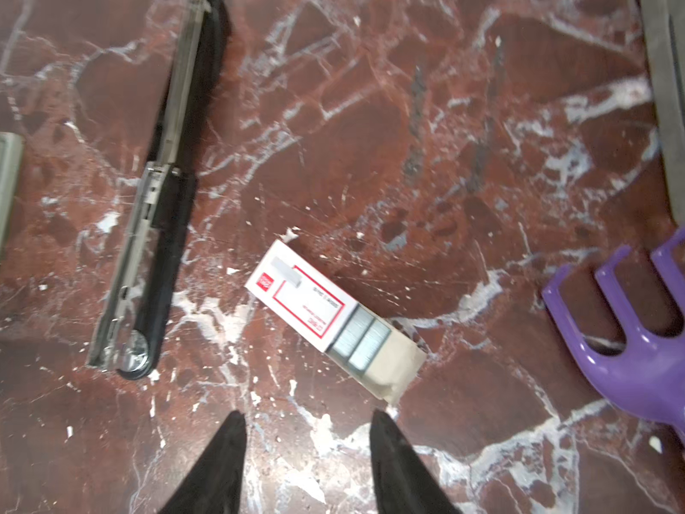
The point at [642, 485] has a depth from the camera of 18.4 centimeters.
The point at [590, 199] has a depth from the camera of 20.6 centimeters.
The point at [10, 281] has a depth from the camera of 21.8 centimeters.
